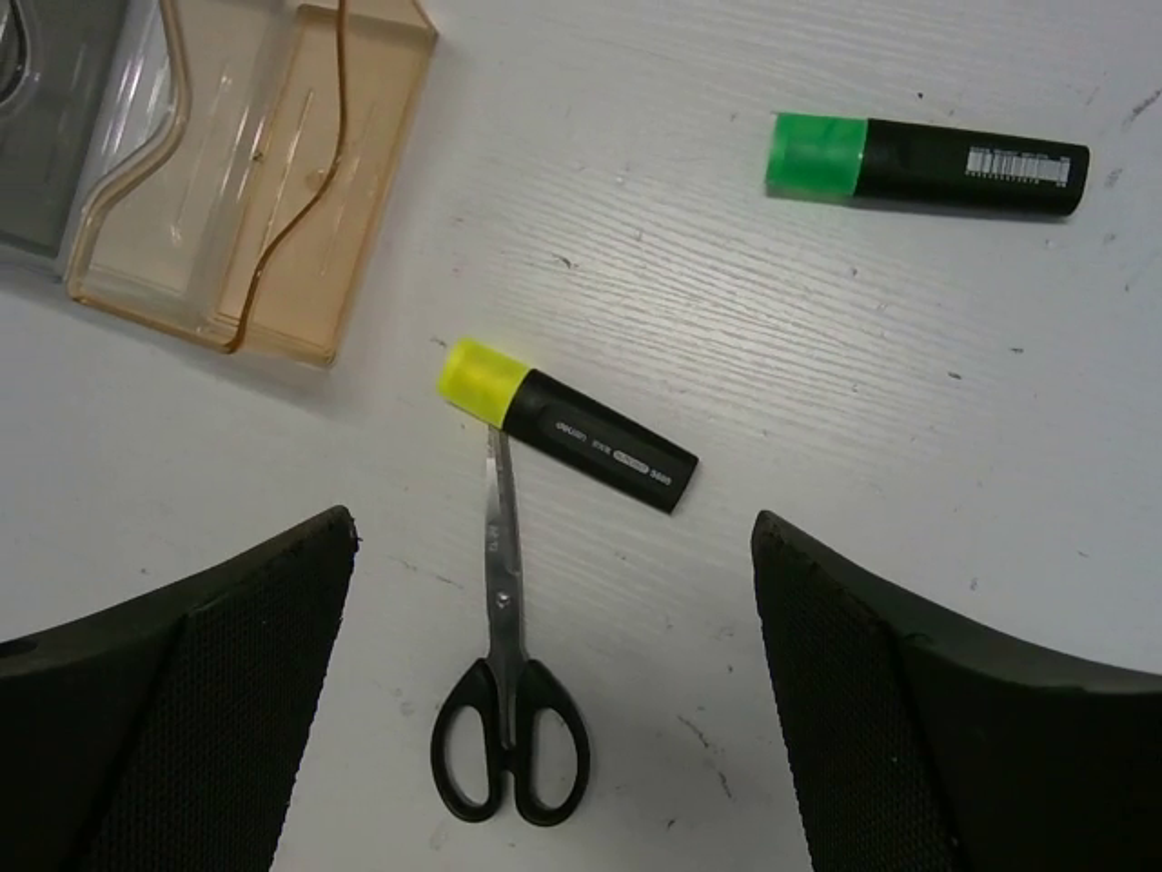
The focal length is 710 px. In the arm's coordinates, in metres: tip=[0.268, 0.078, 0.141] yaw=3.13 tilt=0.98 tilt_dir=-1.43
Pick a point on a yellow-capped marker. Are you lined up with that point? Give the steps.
Yellow-capped marker: at (572, 436)
Spot straight below the gripper: (641, 513)
Error right in the image ≈ -0.023 m
Error up in the image ≈ 0.029 m
Image right, in the arm's axes = (cos(yaw), sin(yaw)) = (cos(3.13), sin(3.13)) = (-1.000, 0.012)
Image up, in the arm's axes = (-sin(yaw), cos(yaw)) = (-0.012, -1.000)
Move = error right · image right + error up · image up = -0.023 · (-1.000, 0.012) + 0.029 · (-0.012, -1.000) = (0.023, -0.029) m
Goal = tip + move = (0.268, 0.078) + (0.023, -0.029) = (0.291, 0.049) m
Length of the move = √(0.023² + (-0.029)²) = 0.037 m
Lined up (within 0.02 m)? 0.037 ≥ 0.02, so no
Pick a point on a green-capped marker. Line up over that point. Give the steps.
Green-capped marker: at (945, 168)
Spot straight below the gripper: (641, 513)
Error right in the image ≈ 0.109 m
Error up in the image ≈ 0.120 m
Image right, in the arm's axes = (cos(yaw), sin(yaw)) = (cos(3.13), sin(3.13)) = (-1.000, 0.012)
Image up, in the arm's axes = (-sin(yaw), cos(yaw)) = (-0.012, -1.000)
Move = error right · image right + error up · image up = 0.109 · (-1.000, 0.012) + 0.120 · (-0.012, -1.000) = (-0.110, -0.119) m
Goal = tip + move = (0.268, 0.078) + (-0.110, -0.119) = (0.158, -0.041) m
Length of the move = √((-0.110)² + (-0.119)²) = 0.162 m
Lined up to begin with (within 0.02 m)? 0.162 ≥ 0.02, so no
